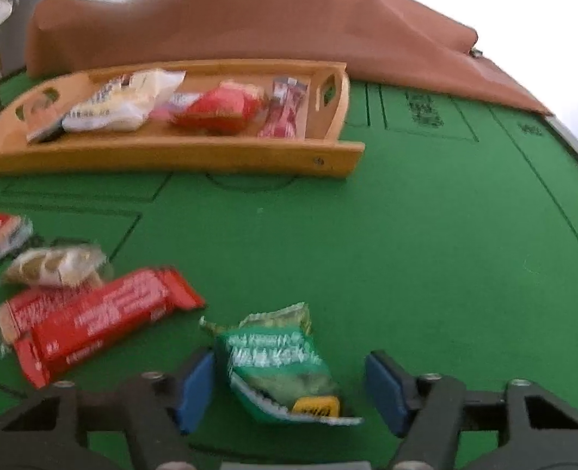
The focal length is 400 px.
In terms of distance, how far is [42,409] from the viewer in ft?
0.24

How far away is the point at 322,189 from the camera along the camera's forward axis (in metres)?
0.29

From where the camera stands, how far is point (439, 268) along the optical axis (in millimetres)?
223

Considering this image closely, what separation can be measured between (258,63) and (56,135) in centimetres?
25.7

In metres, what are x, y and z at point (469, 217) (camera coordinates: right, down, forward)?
(0.126, -0.013, 0.265)

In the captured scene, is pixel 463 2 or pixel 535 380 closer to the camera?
pixel 535 380

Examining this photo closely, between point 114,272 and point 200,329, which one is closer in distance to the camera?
point 200,329

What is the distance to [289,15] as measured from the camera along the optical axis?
22.19 inches

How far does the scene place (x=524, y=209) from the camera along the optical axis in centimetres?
27.6

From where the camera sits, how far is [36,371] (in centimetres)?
14.9

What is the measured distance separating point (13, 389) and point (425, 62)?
54.4 cm

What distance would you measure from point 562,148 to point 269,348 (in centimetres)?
42.9

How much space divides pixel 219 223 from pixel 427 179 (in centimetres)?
16.5

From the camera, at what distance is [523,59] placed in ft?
2.83

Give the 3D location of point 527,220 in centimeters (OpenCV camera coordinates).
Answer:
(17.7, -1.3, 26.7)

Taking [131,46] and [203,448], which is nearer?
[203,448]

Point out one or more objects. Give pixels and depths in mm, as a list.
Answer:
- green snack packet [280, 363]: 130 mm
- round-biscuit packet [54, 265]: 182 mm

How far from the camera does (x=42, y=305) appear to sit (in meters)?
0.18
